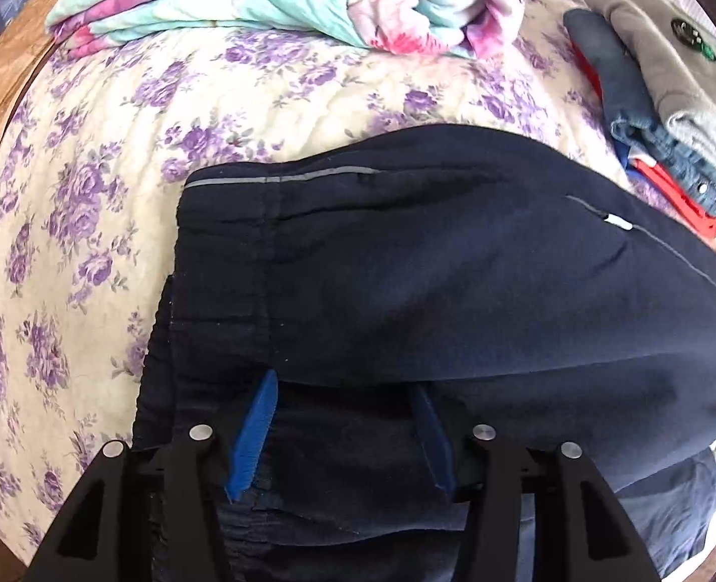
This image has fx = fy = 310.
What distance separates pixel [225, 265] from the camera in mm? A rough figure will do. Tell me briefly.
Somewhere near 111 mm.
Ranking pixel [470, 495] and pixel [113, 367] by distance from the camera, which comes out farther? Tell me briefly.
Pixel [113, 367], it's more distant.
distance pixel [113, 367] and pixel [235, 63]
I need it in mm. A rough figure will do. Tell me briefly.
The distance is about 187 mm.
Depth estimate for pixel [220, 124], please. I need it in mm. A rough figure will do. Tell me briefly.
Estimated at 136 mm.
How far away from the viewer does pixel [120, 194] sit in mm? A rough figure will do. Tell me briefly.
I'd estimate 126 mm.
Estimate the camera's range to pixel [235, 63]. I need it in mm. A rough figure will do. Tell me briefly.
It's about 145 mm away.
